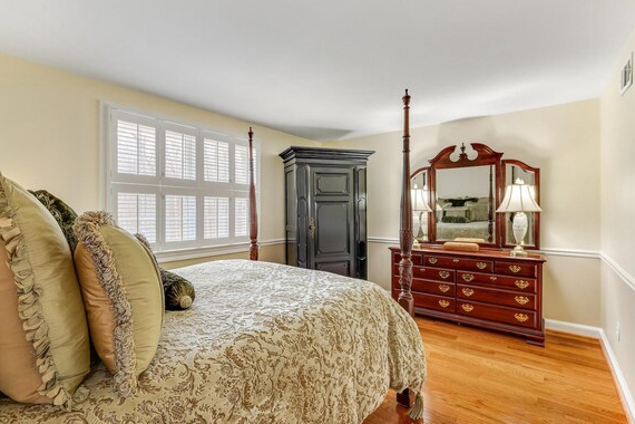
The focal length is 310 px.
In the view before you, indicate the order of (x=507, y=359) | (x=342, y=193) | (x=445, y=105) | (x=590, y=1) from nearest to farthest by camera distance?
(x=590, y=1), (x=507, y=359), (x=445, y=105), (x=342, y=193)

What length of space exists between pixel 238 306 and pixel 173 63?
191 cm

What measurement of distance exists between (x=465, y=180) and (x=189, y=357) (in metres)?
3.56

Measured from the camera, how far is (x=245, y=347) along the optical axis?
3.56ft

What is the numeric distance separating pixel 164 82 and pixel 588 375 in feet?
13.4

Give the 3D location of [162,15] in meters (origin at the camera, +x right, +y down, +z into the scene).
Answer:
(-0.88, -1.11, 1.74)

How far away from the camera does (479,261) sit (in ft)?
10.6

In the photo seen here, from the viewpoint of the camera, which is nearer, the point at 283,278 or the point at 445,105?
the point at 283,278

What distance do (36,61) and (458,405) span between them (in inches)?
150

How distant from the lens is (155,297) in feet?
3.24

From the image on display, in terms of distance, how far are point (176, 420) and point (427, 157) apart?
3.83 meters

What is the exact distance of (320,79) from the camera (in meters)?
2.63

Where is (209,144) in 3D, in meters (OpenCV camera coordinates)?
(-1.21, -0.76, 3.46)

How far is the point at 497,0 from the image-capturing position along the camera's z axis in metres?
1.68

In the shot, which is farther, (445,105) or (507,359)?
(445,105)

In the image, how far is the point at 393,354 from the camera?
1.76 m

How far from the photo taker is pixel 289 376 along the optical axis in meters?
1.17

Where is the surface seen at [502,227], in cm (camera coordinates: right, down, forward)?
(205, 17, 351)

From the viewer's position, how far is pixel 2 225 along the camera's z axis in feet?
2.33

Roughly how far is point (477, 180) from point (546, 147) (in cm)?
71

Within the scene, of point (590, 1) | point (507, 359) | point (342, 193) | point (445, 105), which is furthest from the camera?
point (342, 193)

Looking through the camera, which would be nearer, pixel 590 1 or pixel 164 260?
pixel 590 1

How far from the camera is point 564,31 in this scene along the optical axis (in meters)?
1.97
